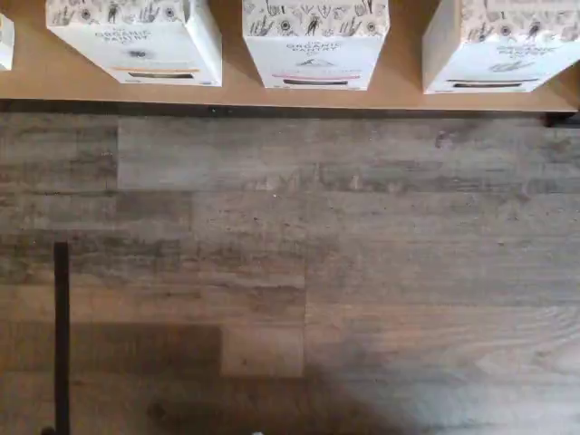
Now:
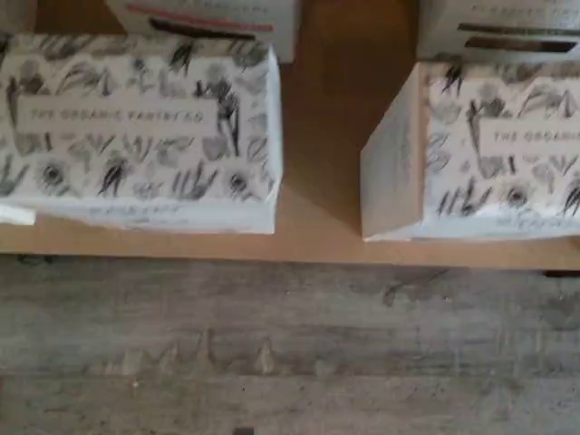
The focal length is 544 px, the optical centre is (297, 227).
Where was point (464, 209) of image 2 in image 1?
[480, 37]
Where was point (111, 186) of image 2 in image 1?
[312, 30]
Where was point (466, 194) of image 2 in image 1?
[481, 30]
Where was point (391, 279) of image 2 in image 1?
[440, 129]
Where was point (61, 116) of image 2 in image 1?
out of view
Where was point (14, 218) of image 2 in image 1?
[215, 79]
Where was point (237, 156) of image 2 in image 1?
[371, 13]
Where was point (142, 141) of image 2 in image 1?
[326, 8]
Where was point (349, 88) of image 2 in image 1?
out of view
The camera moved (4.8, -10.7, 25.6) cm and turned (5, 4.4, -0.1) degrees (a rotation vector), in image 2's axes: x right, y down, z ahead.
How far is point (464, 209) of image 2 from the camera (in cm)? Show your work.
Match in image 1: (480, 37)
Lens distortion: small
Corrected for the turn = (480, 37) rotated by (-5, -4.4, 0.1) degrees = (431, 93)
Shift in y = 93 - 209 = -116 px
Pixels from centre = 93 - 227 = -134 px
Depth = (focal length × move down - pixels from centre × move ahead) / shift = (544 × (-10.7) - (-134) × 25.6) / (-116) = (-5820.8 - (-3430.4)) / (-116) = -2390.4 / (-116) = 20.6 cm
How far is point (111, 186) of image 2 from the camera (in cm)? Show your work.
Match in image 1: (312, 30)
Lens distortion: small
Corrected for the turn = (312, 30) rotated by (-5, -4.4, 0.1) degrees = (271, 82)
Shift in x = 271 - 111 = 160 px
Pixels from centre = 271 - 297 = -26 px
Depth = (focal length × move right - pixels from centre × move ahead) / shift = (544 × 4.8 - (-26) × 25.6) / 160 = (2611.2 - (-665.6)) / 160 = 3276.8 / 160 = 20.5 cm
